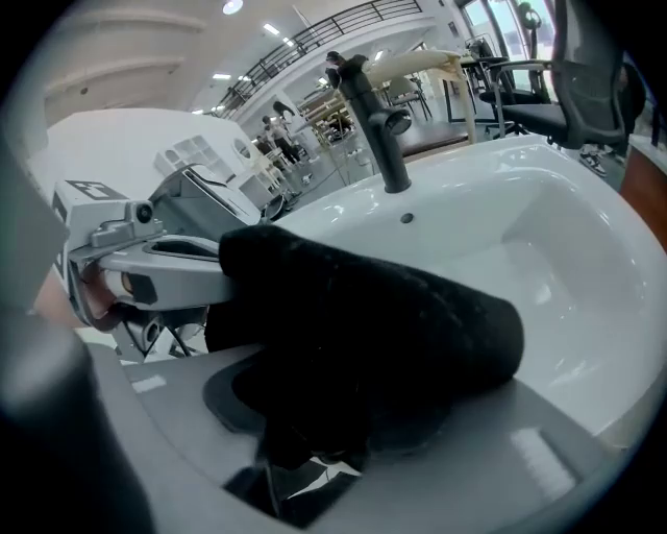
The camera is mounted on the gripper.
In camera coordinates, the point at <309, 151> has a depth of 140 in.
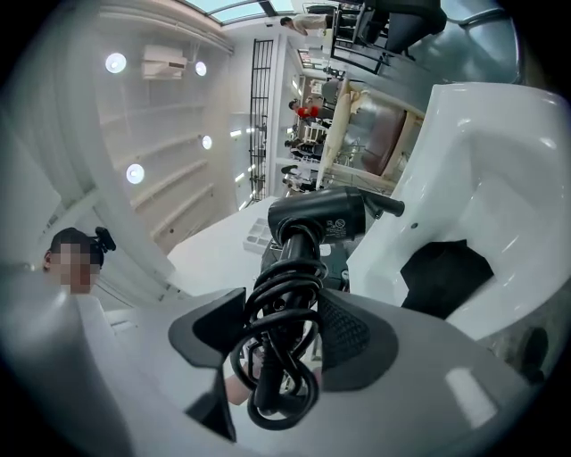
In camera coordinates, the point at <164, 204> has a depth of 153 in.
